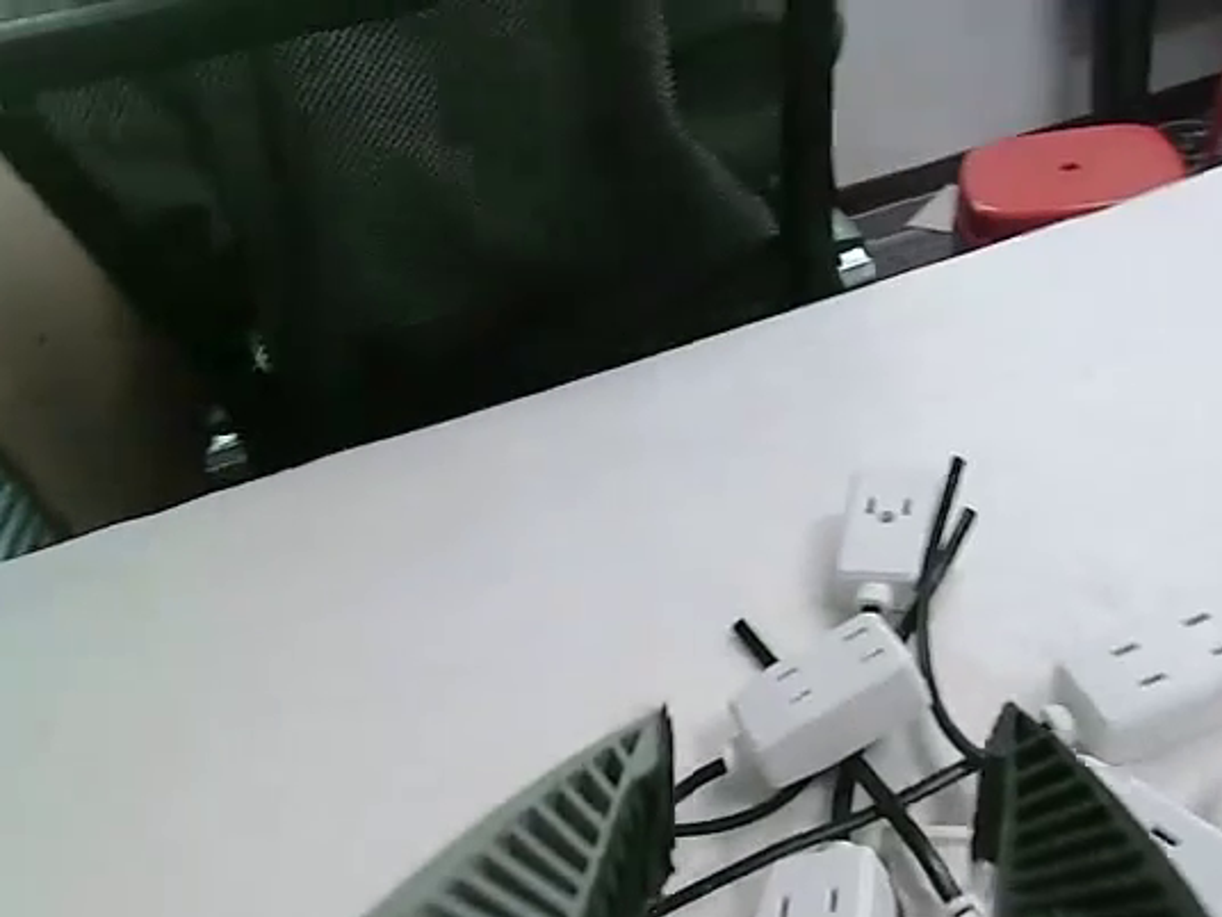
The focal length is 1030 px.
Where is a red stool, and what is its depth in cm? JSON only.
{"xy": [1072, 172], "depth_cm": 135.6}
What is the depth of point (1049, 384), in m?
0.363
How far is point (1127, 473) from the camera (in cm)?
32.2
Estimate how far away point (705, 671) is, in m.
0.302
